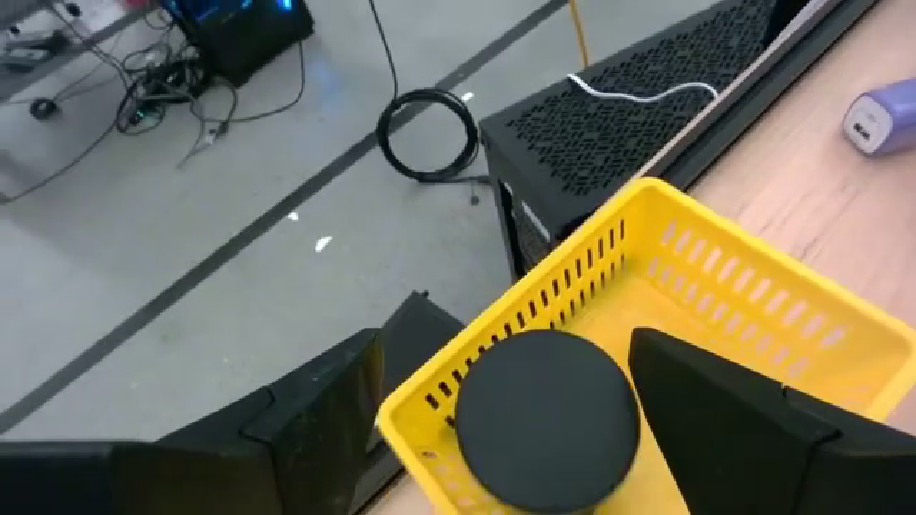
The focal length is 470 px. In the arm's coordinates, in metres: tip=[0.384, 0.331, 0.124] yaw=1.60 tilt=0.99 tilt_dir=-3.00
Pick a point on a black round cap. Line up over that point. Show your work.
Black round cap: at (551, 415)
Where the gripper would land: (510, 367)
Offset right in the picture ~ 0.009 m
Offset up in the picture ~ -0.013 m
Picture right, in the arm's axes = (cos(yaw), sin(yaw)) = (cos(1.60), sin(1.60)) = (-0.029, 1.000)
Picture up, in the arm's axes = (-sin(yaw), cos(yaw)) = (-1.000, -0.029)
Move = offset right * picture right + offset up * picture up = 0.009 * (-0.029, 1.000) + (-0.013) * (-1.000, -0.029) = (0.013, 0.009) m
New position = tip + move = (0.384, 0.331) + (0.013, 0.009) = (0.397, 0.340) m
Distance to move = sqrt(0.013**2 + 0.009**2) = 0.016 m
Already lined up (within 0.02 m)? 0.016 < 0.02, so yes
